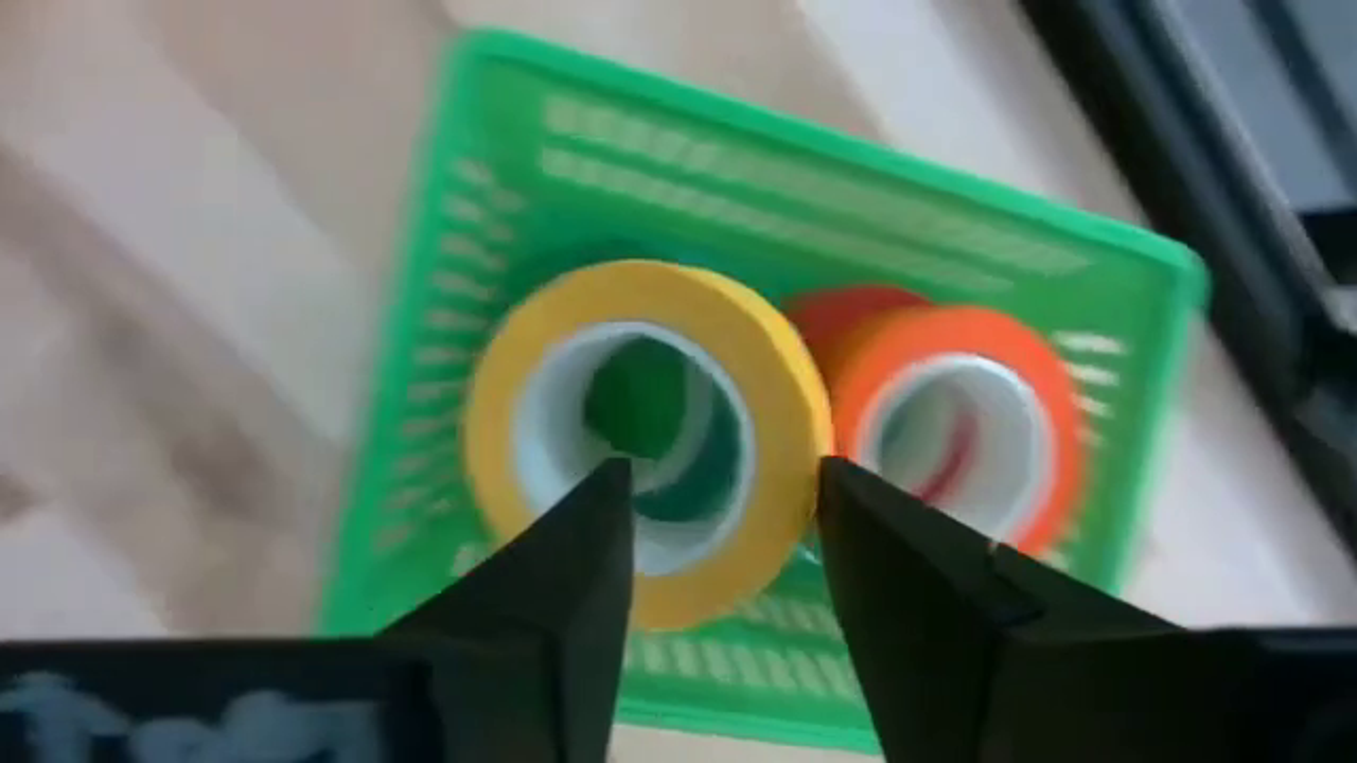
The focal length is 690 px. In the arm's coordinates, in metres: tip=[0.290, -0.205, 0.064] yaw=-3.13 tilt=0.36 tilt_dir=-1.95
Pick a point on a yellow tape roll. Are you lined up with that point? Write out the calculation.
Yellow tape roll: pixel (645, 433)
Spot straight below the gripper: (742, 496)
Error right in the image ≈ -0.011 m
Error up in the image ≈ 0.005 m
Image right, in the arm's axes = (cos(yaw), sin(yaw)) = (cos(-3.13), sin(-3.13)) = (-1.000, -0.012)
Image up, in the arm's axes = (-sin(yaw), cos(yaw)) = (0.012, -1.000)
Move = error right · image right + error up · image up = -0.011 · (-1.000, -0.012) + 0.005 · (0.012, -1.000) = (0.011, -0.005) m
Goal = tip + move = (0.290, -0.205) + (0.011, -0.005) = (0.301, -0.210) m
Distance to move = √(0.011² + (-0.005)²) = 0.012 m
Lined up (within 0.02 m)? 0.012 < 0.02, so yes
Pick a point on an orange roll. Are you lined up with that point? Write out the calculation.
Orange roll: pixel (965, 424)
Spot straight below the gripper: (742, 496)
Error right in the image ≈ 0.057 m
Error up in the image ≈ 0.007 m
Image right, in the arm's axes = (cos(yaw), sin(yaw)) = (cos(-3.13), sin(-3.13)) = (-1.000, -0.012)
Image up, in the arm's axes = (-sin(yaw), cos(yaw)) = (0.012, -1.000)
Move = error right · image right + error up · image up = 0.057 · (-1.000, -0.012) + 0.007 · (0.012, -1.000) = (-0.057, -0.008) m
Goal = tip + move = (0.290, -0.205) + (-0.057, -0.008) = (0.233, -0.213) m
Distance to move = √((-0.057)² + (-0.008)²) = 0.058 m
Lined up (within 0.02 m)? 0.058 ≥ 0.02, so no
